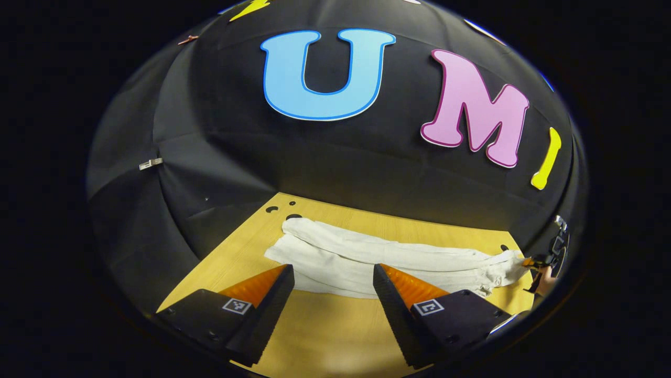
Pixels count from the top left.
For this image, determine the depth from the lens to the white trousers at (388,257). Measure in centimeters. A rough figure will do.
40
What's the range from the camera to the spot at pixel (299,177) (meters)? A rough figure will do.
0.54
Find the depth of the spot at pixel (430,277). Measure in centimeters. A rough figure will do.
34
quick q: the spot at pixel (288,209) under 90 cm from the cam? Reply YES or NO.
YES
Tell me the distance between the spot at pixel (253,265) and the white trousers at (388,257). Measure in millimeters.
346
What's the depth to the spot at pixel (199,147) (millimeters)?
456
